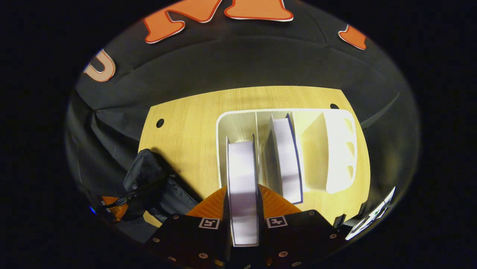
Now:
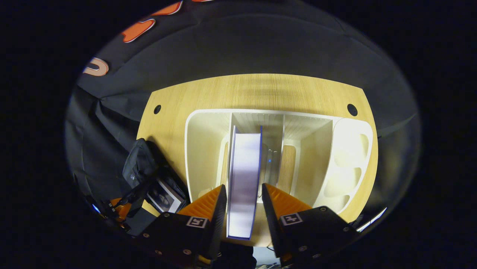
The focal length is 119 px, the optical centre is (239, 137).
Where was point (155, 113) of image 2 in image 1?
[157, 126]
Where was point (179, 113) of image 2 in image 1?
[186, 124]
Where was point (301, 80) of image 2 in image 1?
[290, 89]
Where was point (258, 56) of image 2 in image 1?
[257, 72]
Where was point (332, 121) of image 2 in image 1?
[323, 112]
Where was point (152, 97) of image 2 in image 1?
[152, 111]
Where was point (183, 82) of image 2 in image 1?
[185, 96]
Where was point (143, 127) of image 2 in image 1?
[145, 142]
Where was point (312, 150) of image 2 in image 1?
[312, 138]
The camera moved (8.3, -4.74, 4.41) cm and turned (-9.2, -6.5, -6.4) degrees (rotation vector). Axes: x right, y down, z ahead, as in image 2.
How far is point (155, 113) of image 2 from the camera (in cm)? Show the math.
In image 1: (157, 126)
Lens distortion: too large to triangulate
Estimated depth ≈ 49.0 cm
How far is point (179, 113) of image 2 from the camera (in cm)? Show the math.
In image 1: (186, 124)
Lens distortion: too large to triangulate
Estimated depth ≈ 44.0 cm
